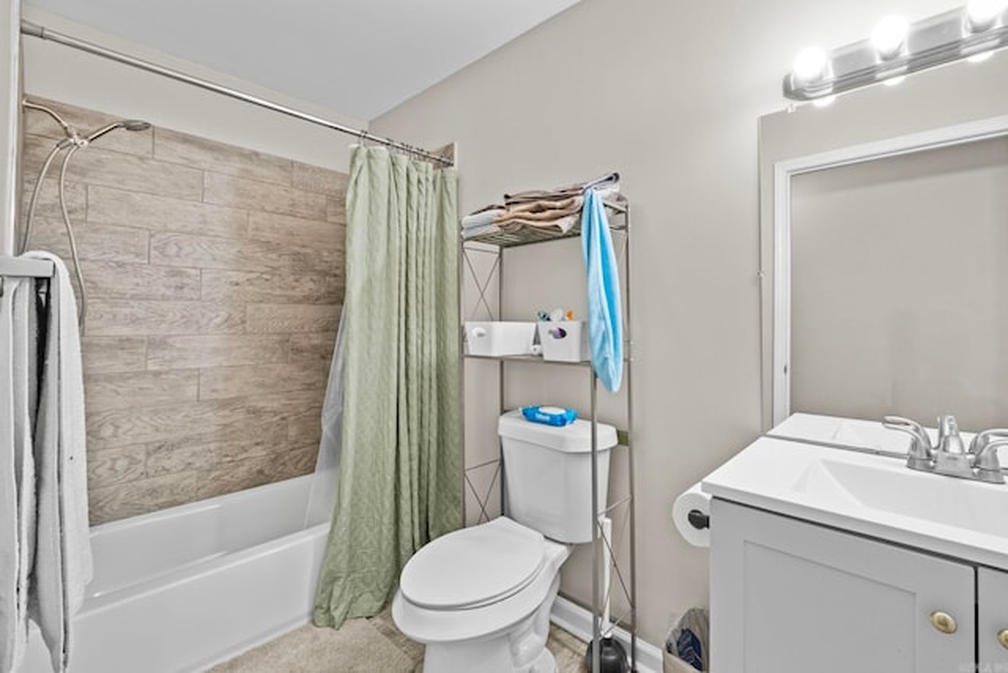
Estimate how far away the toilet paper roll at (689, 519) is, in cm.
105.7
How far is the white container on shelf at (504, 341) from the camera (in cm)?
177.6
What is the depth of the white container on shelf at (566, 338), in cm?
156.5
